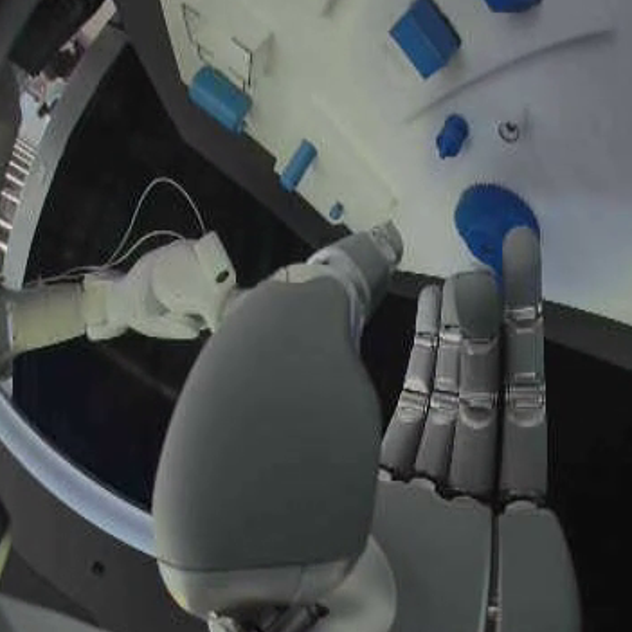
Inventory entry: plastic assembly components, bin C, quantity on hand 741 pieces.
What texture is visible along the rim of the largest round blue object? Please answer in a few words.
Fine ridges or teeth
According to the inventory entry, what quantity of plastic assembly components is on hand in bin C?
The quantity on hand is 741 pieces.
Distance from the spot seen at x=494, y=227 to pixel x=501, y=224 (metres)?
About 0.005 metres.
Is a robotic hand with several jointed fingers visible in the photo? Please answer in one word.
Yes
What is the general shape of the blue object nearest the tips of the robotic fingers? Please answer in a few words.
Round and disc-like
